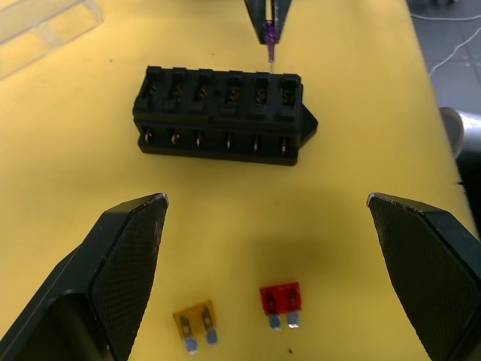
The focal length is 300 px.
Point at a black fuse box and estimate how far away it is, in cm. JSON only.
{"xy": [236, 116], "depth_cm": 15.2}
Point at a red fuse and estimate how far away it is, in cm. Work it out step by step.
Position in the image: (281, 298)
Edges: (263, 310), (301, 304)
Apparent size = √((301 − 263)² + (310 − 304)²) = 38 px
Physical size ≈ 1.7 cm
Distance from the camera = focal length × physical size / apparent size = 300 × 1.7 / 38 = 13.4 cm
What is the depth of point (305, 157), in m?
0.17
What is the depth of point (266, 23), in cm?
14.4
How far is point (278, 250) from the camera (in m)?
0.14
